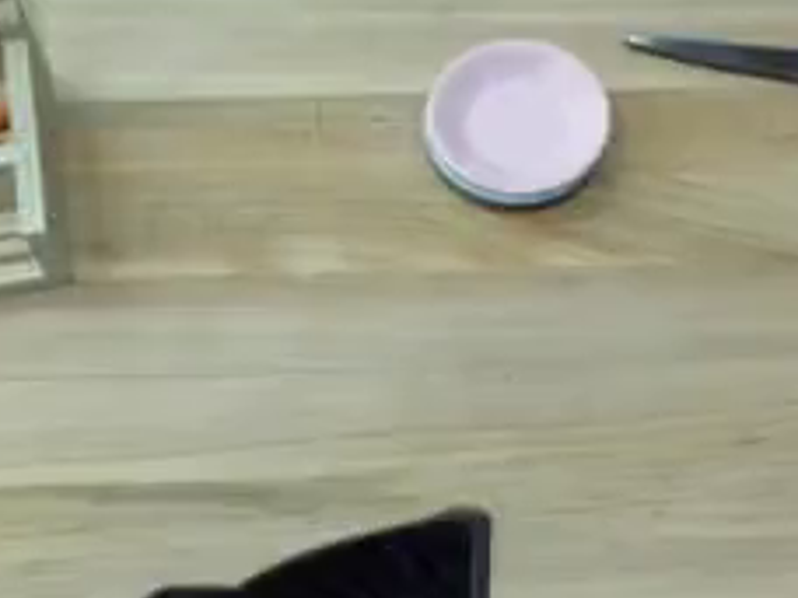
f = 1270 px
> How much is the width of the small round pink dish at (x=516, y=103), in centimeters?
8.1
